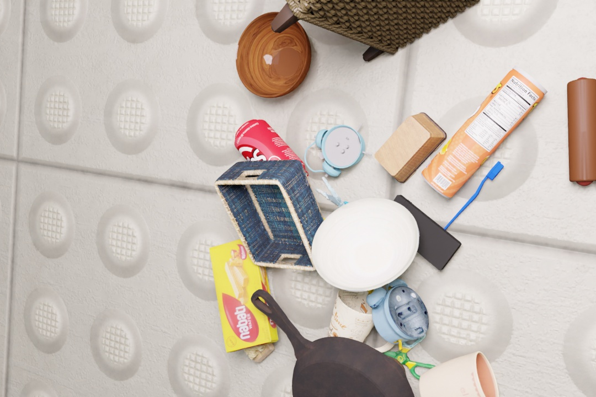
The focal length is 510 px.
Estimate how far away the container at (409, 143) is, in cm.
81.9
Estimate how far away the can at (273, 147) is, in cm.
92.0
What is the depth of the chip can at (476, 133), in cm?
77.0
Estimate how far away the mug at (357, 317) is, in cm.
86.7
